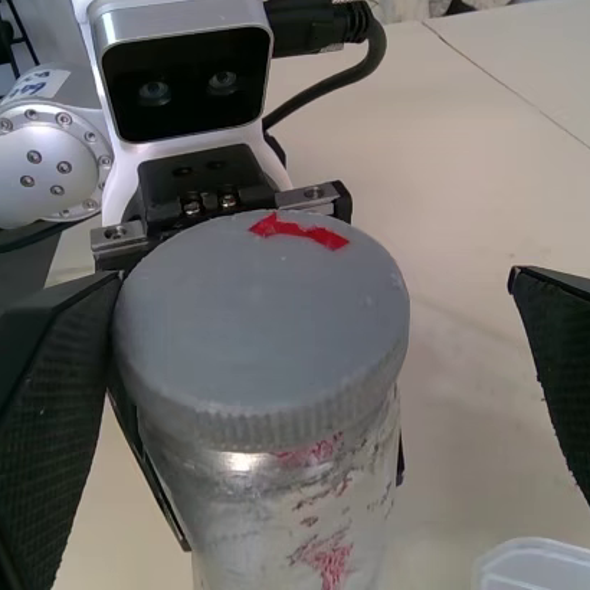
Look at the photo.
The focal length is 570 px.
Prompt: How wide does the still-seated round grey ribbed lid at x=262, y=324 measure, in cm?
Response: about 4.6 cm

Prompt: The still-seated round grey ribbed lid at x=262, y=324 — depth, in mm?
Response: about 87 mm

